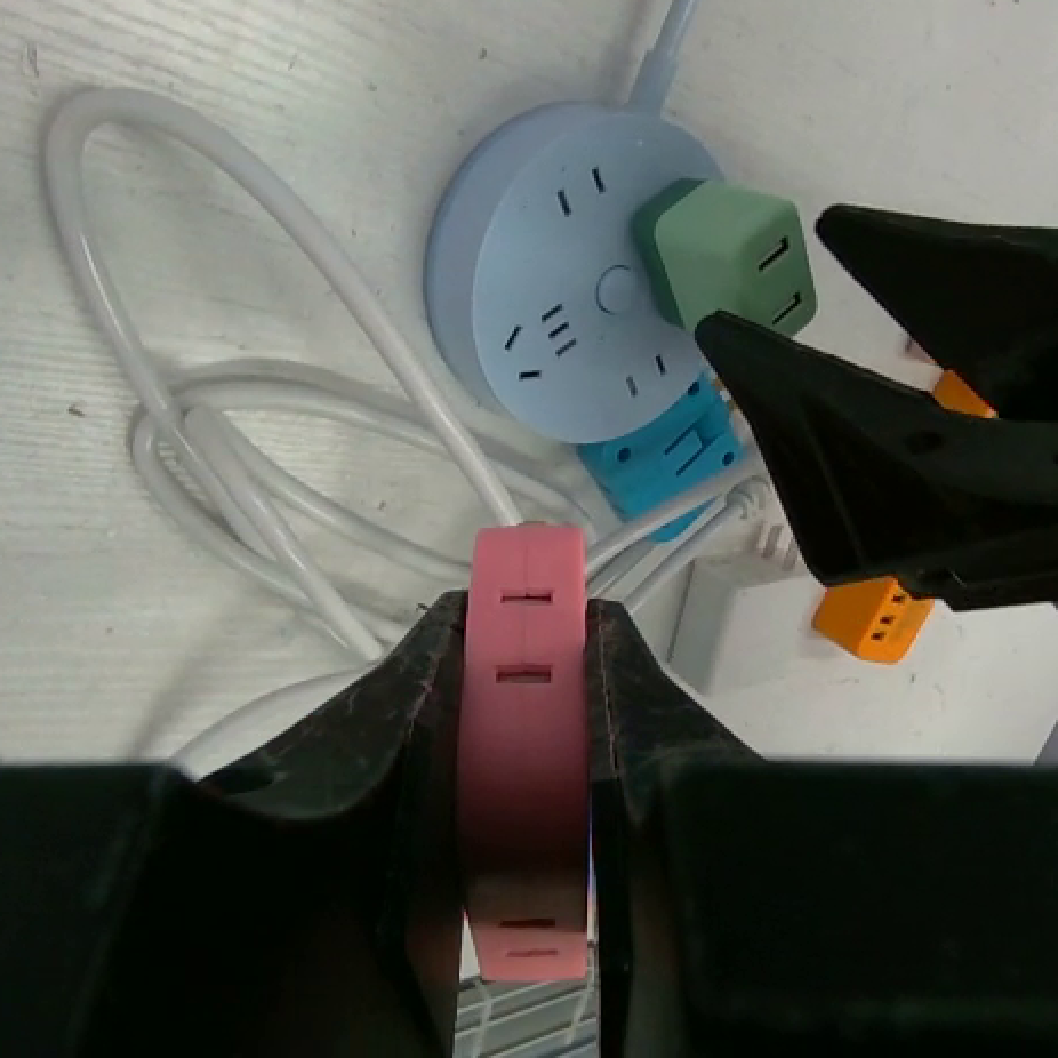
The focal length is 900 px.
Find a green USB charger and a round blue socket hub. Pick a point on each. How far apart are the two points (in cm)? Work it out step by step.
Green USB charger: at (720, 245), depth ≈ 23.9 cm
Round blue socket hub: at (549, 327), depth ≈ 26.7 cm
Difference across the image ≈ 4.9 cm
Depth difference = 26.7 - 23.9 = 2.8 cm
Total distance = sqrt(difference across the image^2 + depth difference^2) = sqrt(4.9^2 + 2.8^2) = 5.6 cm
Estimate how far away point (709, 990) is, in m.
0.030
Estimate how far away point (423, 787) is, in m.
0.073
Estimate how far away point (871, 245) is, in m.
0.254
